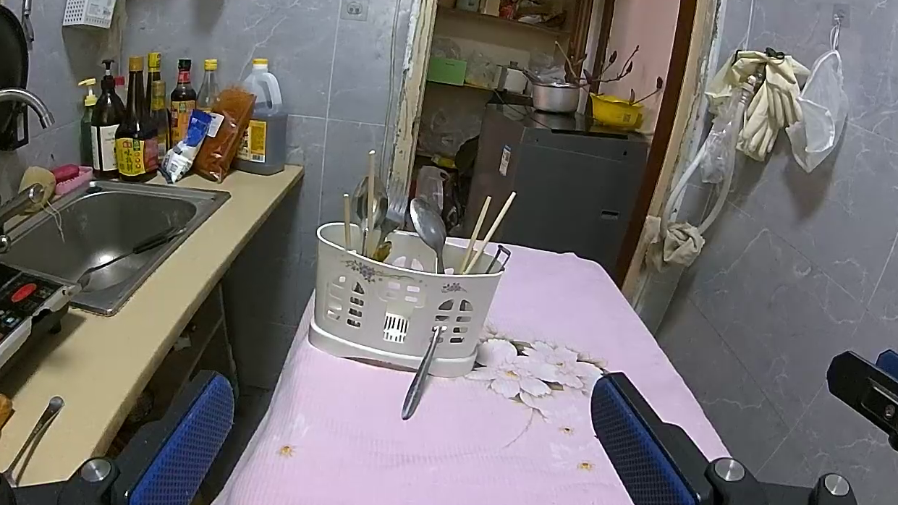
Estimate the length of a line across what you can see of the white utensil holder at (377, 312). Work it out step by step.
True size: about 17.7 cm
Edge pixels: (315, 283), (486, 316)
Apparent size = sqrt((486 - 315)^2 + (316 - 283)^2) = 174 px
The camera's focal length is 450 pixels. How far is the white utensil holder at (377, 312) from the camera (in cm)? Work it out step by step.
Distance from the camera = focal length * true size / apparent size = 450 * 17.7 / 174 = 45.8 cm
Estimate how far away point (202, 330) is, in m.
0.970
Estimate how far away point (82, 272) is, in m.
0.695
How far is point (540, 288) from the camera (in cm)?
67.4
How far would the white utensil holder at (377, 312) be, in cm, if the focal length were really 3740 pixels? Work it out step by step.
Distance from the camera = focal length * true size / apparent size = 3740 * 17.7 / 174 = 380.4 cm
